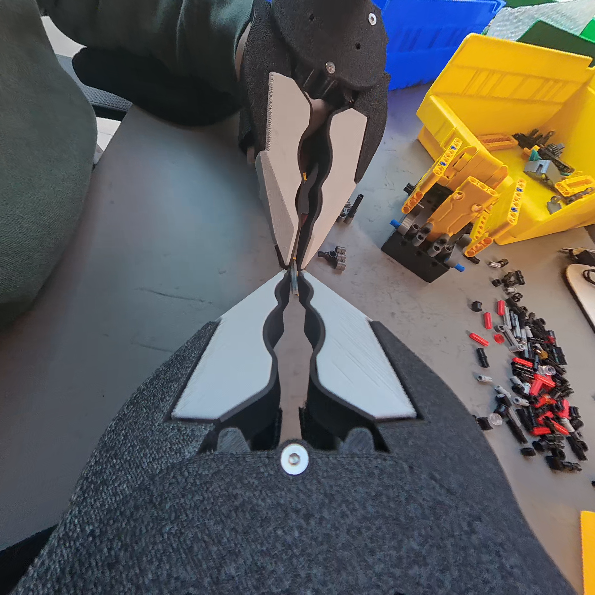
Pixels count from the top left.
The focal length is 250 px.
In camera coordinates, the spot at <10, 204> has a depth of 133 mm.
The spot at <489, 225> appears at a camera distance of 201 mm.
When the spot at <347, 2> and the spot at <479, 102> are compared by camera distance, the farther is the spot at <479, 102>.
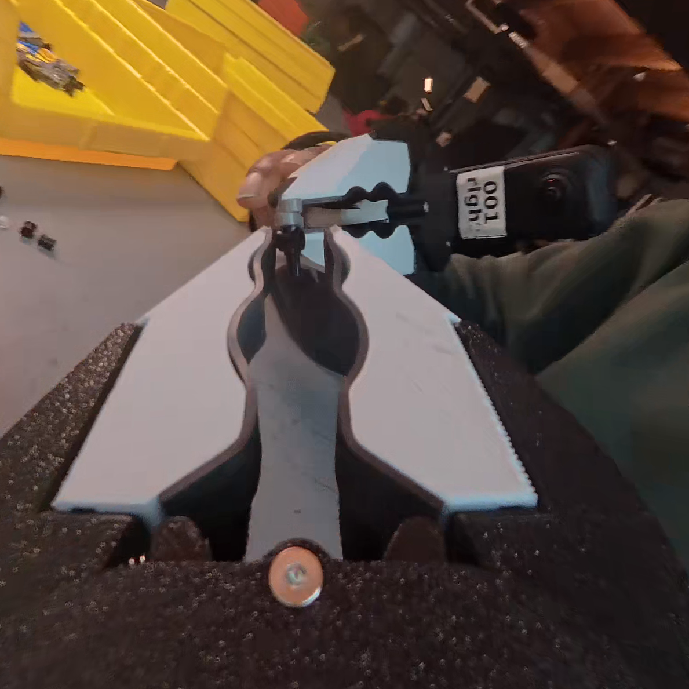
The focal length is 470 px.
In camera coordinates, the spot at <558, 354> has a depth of 409 mm.
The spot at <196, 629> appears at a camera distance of 51 mm.
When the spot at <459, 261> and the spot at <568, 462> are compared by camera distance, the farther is the spot at <459, 261>.
